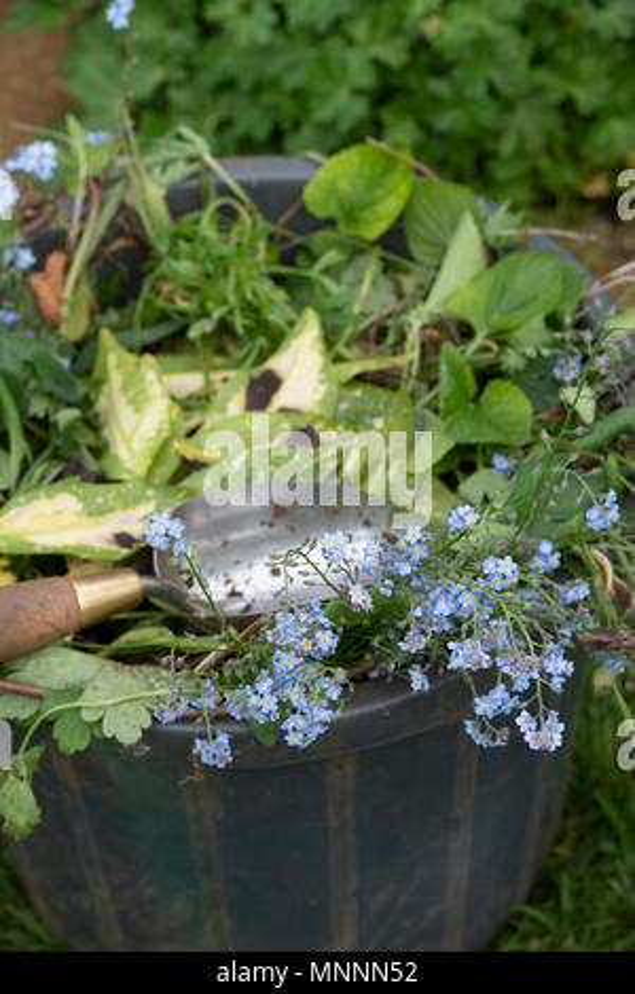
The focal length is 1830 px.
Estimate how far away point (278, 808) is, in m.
1.040
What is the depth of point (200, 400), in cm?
119.5
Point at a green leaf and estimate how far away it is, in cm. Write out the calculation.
Location: (134, 413)
Edge pixels: (106, 330), (153, 481)
Apparent size = sqrt((153 - 106)**2 + (481 - 330)**2) = 158 px
True size ~ 9.8 cm
Distance from the camera = focal length * true size / apparent size = 1830 * 9.8 / 158 = 113.5 cm
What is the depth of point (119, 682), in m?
0.988
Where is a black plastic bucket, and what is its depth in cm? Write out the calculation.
Location: (299, 813)
Edge pixels: (77, 946), (578, 667)
Apparent size = sqrt((578 - 77)**2 + (946 - 667)**2) = 573 px
True size ~ 34.3 cm
Distance from the camera = focal length * true size / apparent size = 1830 * 34.3 / 573 = 109.5 cm
